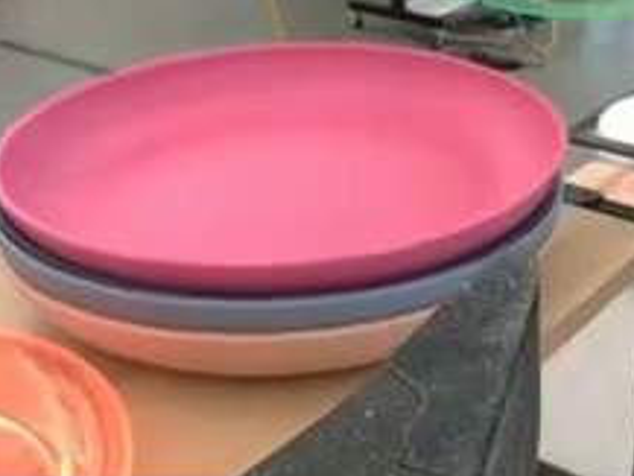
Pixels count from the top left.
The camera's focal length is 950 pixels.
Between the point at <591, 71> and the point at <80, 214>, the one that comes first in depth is the point at <80, 214>.
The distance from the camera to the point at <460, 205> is 34.0 cm.
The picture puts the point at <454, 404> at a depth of 6.9 cm.
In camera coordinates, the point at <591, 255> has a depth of 35.9 cm.
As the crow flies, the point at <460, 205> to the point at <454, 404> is 27.5 cm.
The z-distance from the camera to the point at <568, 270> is 35.0 cm.
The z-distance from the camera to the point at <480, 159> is 35.2 cm.
